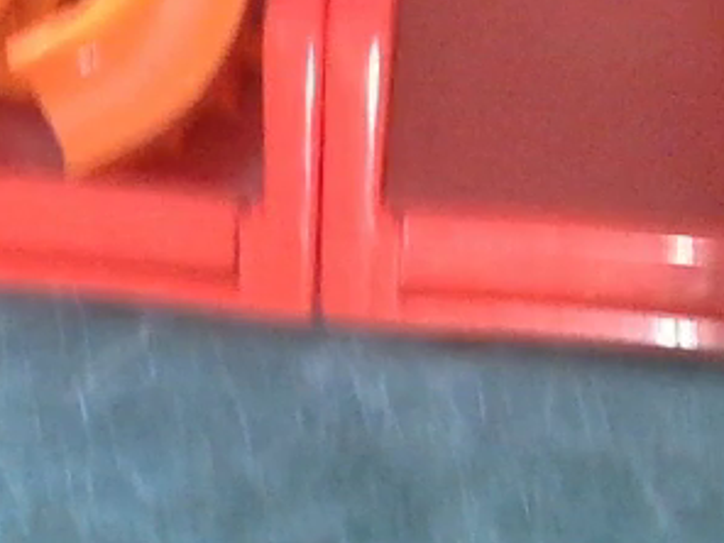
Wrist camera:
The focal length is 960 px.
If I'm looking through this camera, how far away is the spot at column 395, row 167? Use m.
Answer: 0.234 m
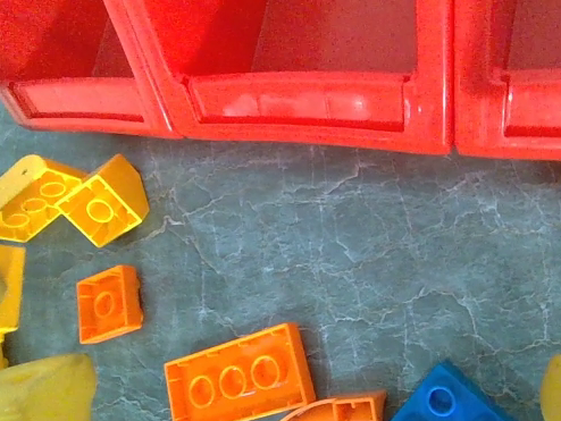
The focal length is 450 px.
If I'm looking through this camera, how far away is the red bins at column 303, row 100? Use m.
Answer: 0.165 m
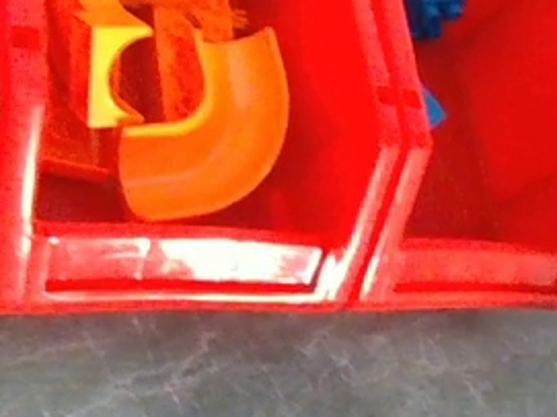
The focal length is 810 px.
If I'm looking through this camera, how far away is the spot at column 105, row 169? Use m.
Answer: 0.278 m
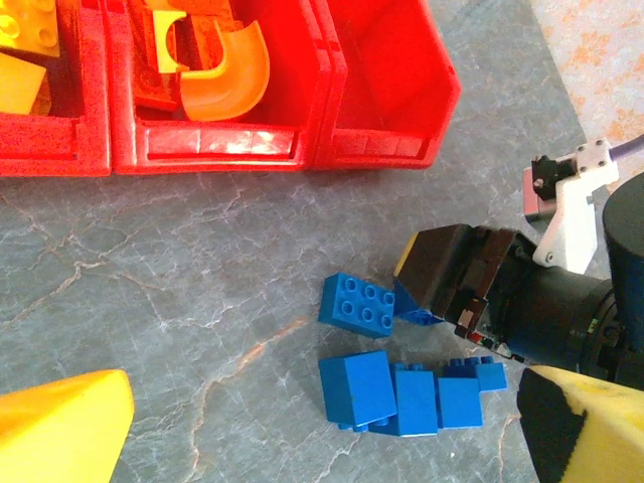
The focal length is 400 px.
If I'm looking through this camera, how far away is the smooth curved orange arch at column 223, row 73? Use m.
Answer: 0.246 m
